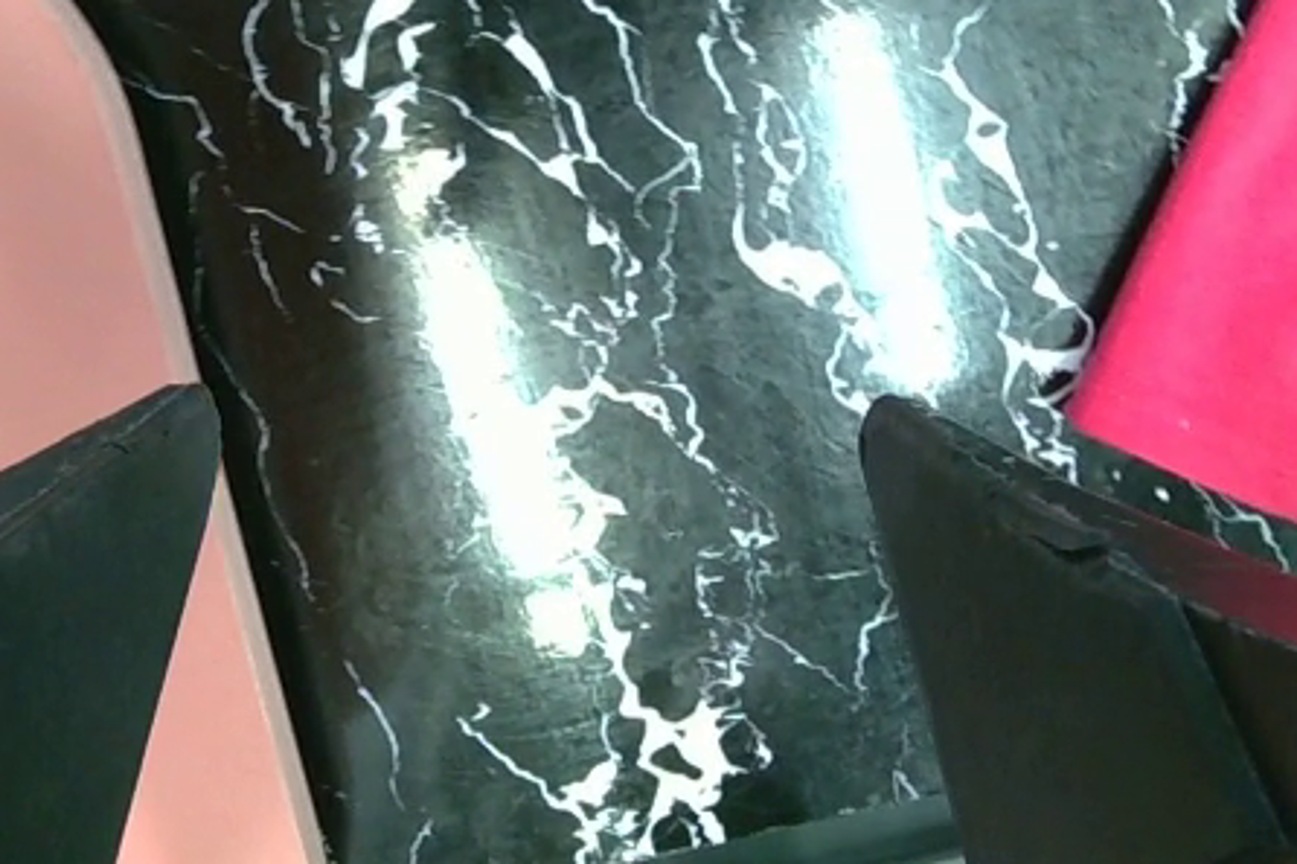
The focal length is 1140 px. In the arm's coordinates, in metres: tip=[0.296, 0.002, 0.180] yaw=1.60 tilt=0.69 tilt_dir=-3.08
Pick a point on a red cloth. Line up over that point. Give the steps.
Red cloth: at (1289, 347)
Spot straight below the gripper: (559, 240)
Gap right in the image: about 0.202 m
Gap up in the image: about -0.025 m
Image right, in the arm's axes = (cos(yaw), sin(yaw)) = (cos(1.60), sin(1.60)) = (-0.029, 1.000)
Image up, in the arm's axes = (-sin(yaw), cos(yaw)) = (-1.000, -0.029)
Move = gap right * image right + gap up * image up = 0.202 * (-0.029, 1.000) + (-0.025) * (-1.000, -0.029) = (0.019, 0.203) m
New position = tip + move = (0.296, 0.002) + (0.019, 0.203) = (0.315, 0.205) m
Distance to move = sqrt(0.019^2 + 0.203^2) = 0.204 m
Lined up to begin with (within 0.02 m)? 0.204 >= 0.02, so no
